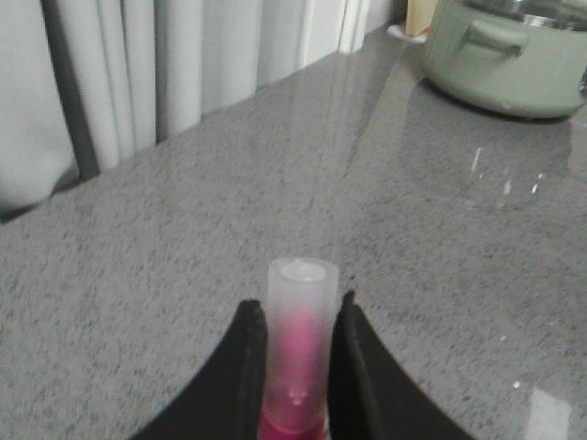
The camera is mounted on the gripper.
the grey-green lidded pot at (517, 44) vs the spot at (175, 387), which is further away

grey-green lidded pot at (517, 44)

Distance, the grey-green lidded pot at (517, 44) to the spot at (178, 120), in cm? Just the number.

41.0

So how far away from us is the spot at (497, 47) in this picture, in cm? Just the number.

63.8

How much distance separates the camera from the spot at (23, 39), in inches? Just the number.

15.1

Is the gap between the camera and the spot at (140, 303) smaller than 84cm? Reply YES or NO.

YES

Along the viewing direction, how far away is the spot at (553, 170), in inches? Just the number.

24.0

